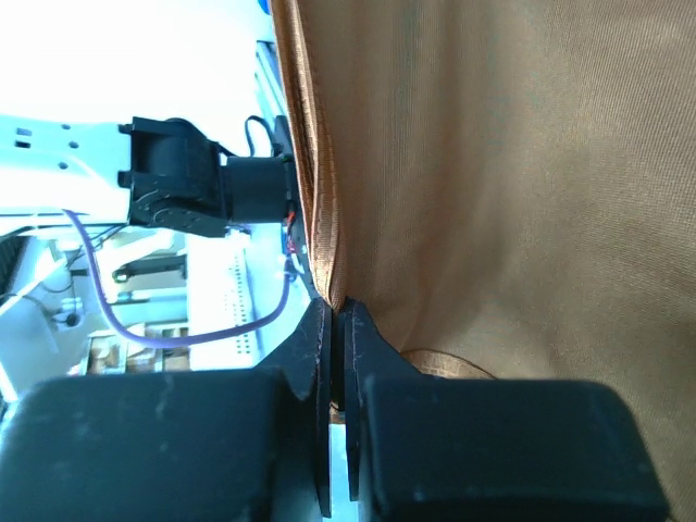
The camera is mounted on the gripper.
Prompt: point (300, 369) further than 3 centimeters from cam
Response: yes

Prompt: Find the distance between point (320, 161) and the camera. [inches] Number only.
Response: 5.6

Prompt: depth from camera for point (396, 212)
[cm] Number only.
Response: 18.0

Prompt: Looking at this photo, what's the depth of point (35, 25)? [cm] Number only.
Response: 51.7

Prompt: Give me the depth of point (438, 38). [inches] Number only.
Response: 6.8

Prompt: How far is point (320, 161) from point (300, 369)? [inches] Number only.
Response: 3.1

